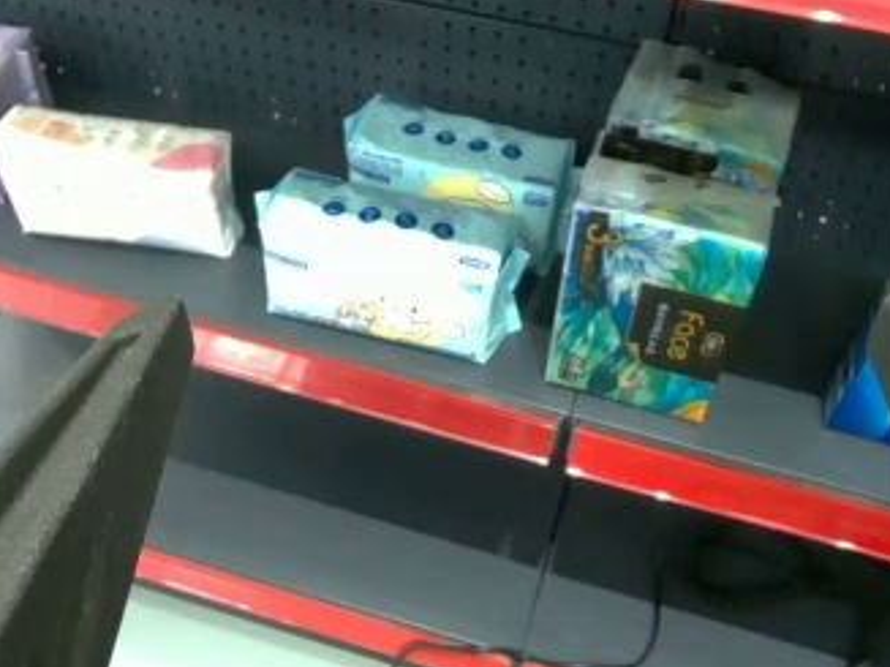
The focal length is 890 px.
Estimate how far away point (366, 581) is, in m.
1.011
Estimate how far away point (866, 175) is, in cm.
78.2
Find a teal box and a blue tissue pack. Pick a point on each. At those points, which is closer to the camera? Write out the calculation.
Teal box: at (668, 230), depth: about 58.8 cm
Blue tissue pack: at (396, 265), depth: about 69.8 cm
Compare the depths: 58.8 < 69.8
Closer: teal box
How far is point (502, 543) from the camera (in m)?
1.049
